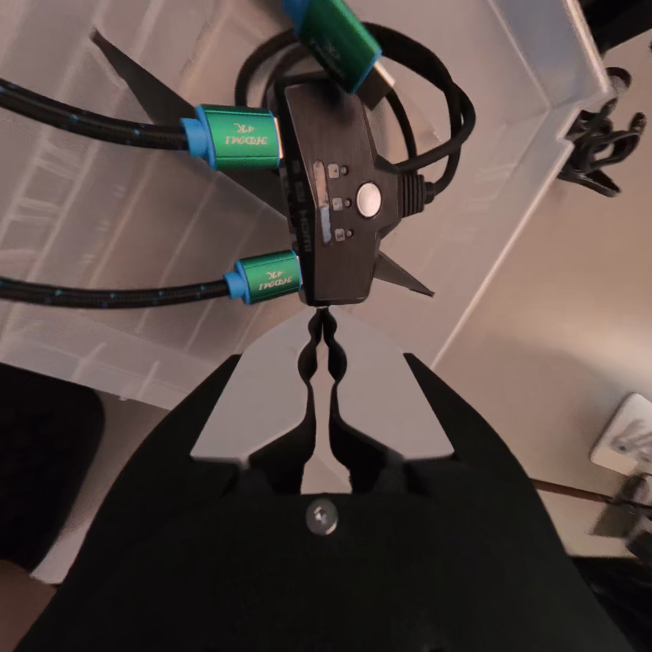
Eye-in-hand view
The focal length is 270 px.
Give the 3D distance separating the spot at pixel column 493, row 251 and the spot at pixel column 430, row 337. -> 6.4 cm
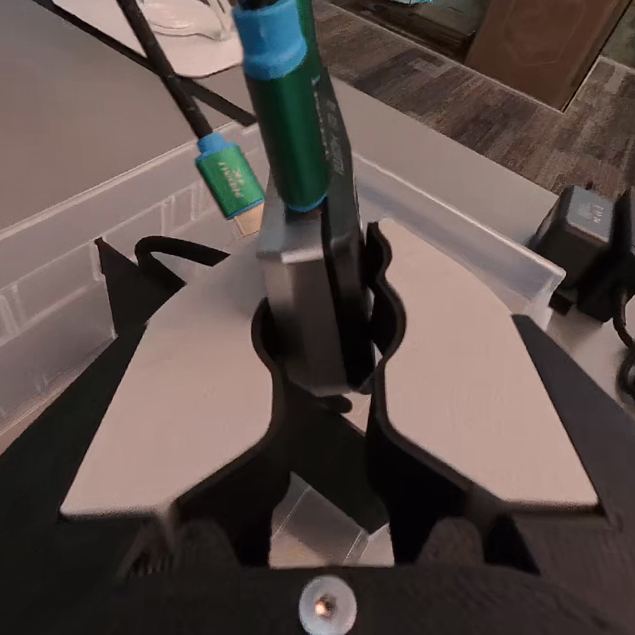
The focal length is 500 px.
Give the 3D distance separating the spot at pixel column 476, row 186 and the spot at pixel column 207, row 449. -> 48.8 cm
